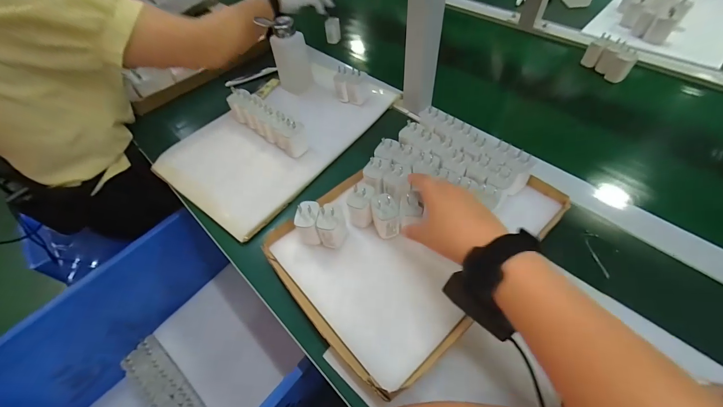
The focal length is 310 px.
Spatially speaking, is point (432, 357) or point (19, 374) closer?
point (432, 357)

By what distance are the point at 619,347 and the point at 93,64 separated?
73.6cm

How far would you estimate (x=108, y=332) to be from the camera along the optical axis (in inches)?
23.03

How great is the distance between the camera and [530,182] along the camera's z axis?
441 mm

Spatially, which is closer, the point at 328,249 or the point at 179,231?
the point at 328,249

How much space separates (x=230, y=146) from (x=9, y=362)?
1.584ft

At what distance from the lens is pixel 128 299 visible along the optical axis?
0.585m

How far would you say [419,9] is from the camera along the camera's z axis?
18.33 inches

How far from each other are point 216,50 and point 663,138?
34.51 inches

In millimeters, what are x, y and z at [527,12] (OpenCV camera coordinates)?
(400, -461, 741)

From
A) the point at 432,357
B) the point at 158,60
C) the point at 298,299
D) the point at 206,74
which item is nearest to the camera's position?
the point at 432,357

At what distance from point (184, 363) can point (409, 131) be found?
64.9cm

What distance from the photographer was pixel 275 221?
468mm

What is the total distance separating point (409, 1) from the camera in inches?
18.26

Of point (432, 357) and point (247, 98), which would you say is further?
point (247, 98)

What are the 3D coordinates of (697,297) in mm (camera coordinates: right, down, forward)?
(390, 109, 356)

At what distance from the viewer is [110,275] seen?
0.538 m

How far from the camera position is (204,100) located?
2.294ft

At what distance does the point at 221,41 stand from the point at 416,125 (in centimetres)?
36.1

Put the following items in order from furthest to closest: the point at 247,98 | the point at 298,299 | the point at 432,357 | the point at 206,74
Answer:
the point at 206,74 → the point at 247,98 → the point at 298,299 → the point at 432,357

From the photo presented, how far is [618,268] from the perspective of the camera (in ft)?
1.346

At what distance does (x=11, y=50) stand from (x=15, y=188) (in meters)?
0.284

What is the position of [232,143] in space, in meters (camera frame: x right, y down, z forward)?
(-0.234, -0.109, 0.553)
